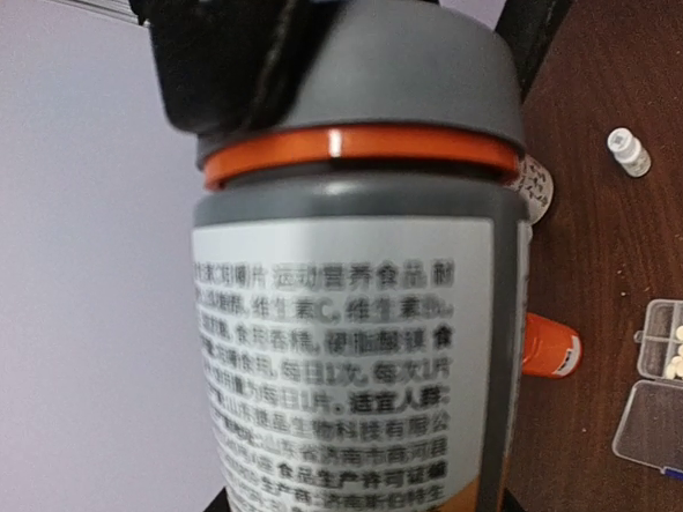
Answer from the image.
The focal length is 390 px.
What's the z-distance of the large bottle at x=349, y=369 from the camera?
=> Maybe 1.6 in.
What's the depth to the point at x=554, y=155?
=> The depth is 16.0 in.
What's farther from the viewpoint: the point at x=600, y=142 or the point at x=640, y=488?
=> The point at x=600, y=142 is deeper.
is the point at x=581, y=52 more distant from the lens than the point at x=528, y=412
Yes or no?
=> yes
the depth at the point at x=190, y=384?
=> Roughly 20.7 in from the viewpoint.
